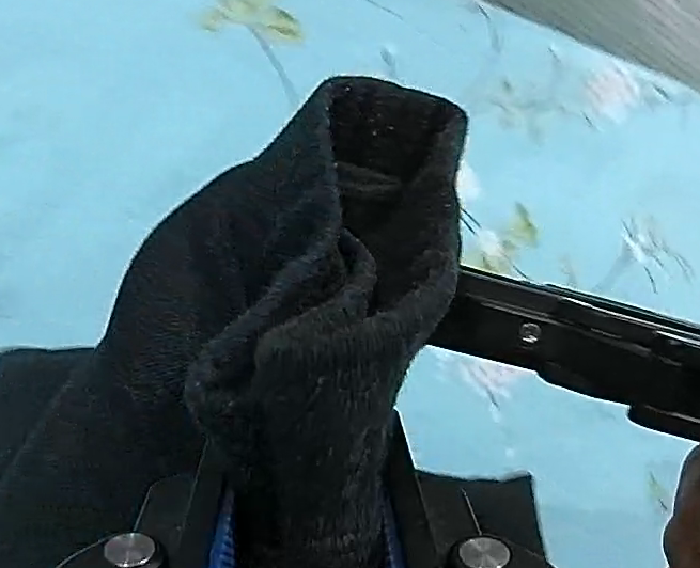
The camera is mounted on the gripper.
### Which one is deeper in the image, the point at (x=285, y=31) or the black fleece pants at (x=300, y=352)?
Between the black fleece pants at (x=300, y=352) and the point at (x=285, y=31), the more distant from the lens is the point at (x=285, y=31).

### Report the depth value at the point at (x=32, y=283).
The point at (x=32, y=283) is at a depth of 289 mm.

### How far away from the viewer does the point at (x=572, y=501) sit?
The estimated depth of the point at (x=572, y=501) from the camera is 372 mm.

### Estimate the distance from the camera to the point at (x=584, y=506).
The distance from the camera to the point at (x=584, y=506) comes out to 373 mm.

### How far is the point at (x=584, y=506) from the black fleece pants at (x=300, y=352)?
The point at (x=584, y=506) and the black fleece pants at (x=300, y=352) are 352 mm apart.

